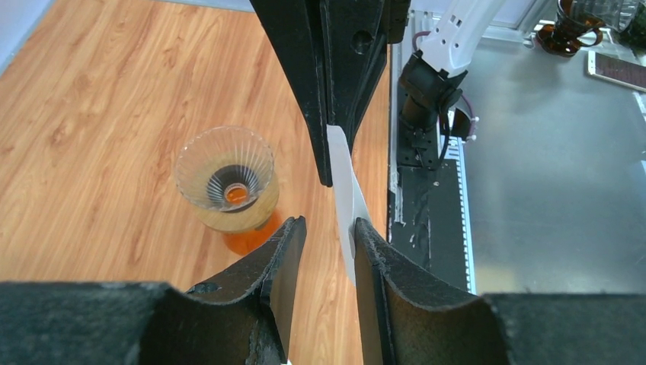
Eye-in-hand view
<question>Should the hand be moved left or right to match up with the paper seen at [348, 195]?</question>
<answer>I'd say right.</answer>
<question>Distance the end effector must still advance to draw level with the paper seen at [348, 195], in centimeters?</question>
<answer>I'd say 1.2 centimeters.</answer>
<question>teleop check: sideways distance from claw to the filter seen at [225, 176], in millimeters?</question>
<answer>Should be 118 millimeters left.</answer>
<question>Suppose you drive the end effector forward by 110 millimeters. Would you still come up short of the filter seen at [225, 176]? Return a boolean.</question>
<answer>true</answer>
